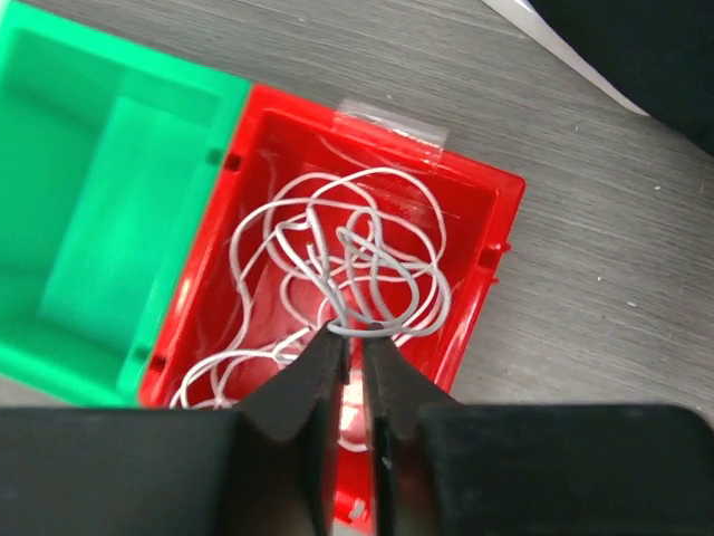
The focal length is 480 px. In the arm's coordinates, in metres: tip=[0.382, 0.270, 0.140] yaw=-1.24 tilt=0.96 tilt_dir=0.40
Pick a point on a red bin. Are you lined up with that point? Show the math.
Red bin: pixel (298, 139)
Going straight down, the gripper lands at: (374, 324)
Offset right in the image ≈ -0.029 m
Offset up in the image ≈ 0.081 m
Image right, in the arm's axes = (cos(yaw), sin(yaw)) = (cos(-1.24), sin(-1.24)) = (0.325, -0.946)
Image up, in the arm's axes = (-sin(yaw), cos(yaw)) = (0.946, 0.325)
Move = offset right × image right + offset up × image up = -0.029 × (0.325, -0.946) + 0.081 × (0.946, 0.325) = (0.067, 0.054) m
New position = tip + move = (0.382, 0.270) + (0.067, 0.054) = (0.449, 0.324) m
Distance to move = √(0.067² + 0.054²) = 0.086 m
Lined up (within 0.02 m)? 0.086 ≥ 0.02, so no
